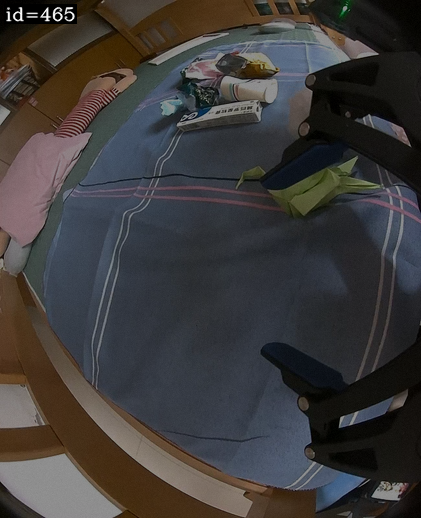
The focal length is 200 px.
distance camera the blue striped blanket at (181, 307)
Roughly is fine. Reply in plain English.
Depth: 197 mm.

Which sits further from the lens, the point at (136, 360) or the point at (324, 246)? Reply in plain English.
The more distant is the point at (136, 360).

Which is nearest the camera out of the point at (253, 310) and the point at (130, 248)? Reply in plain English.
The point at (253, 310) is closer to the camera.

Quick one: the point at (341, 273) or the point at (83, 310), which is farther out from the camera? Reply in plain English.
the point at (83, 310)

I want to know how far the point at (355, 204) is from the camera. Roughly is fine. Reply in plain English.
It's about 148 mm away.

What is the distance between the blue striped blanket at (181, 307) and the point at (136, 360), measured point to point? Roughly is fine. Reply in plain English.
I get 90 mm.

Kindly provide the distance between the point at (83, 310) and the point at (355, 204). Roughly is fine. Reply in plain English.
~384 mm

